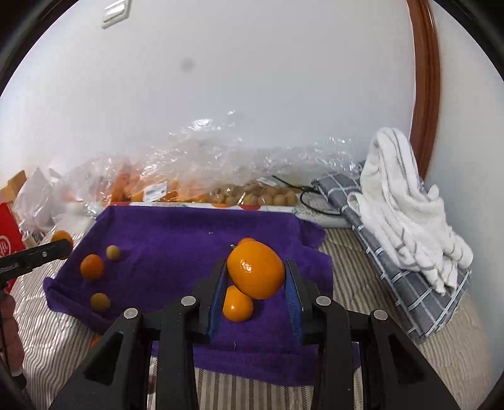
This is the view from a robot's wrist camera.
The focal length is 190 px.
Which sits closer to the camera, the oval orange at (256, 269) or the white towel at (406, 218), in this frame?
oval orange
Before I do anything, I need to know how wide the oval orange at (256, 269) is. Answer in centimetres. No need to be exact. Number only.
3
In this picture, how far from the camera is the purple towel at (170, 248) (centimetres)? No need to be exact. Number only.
26
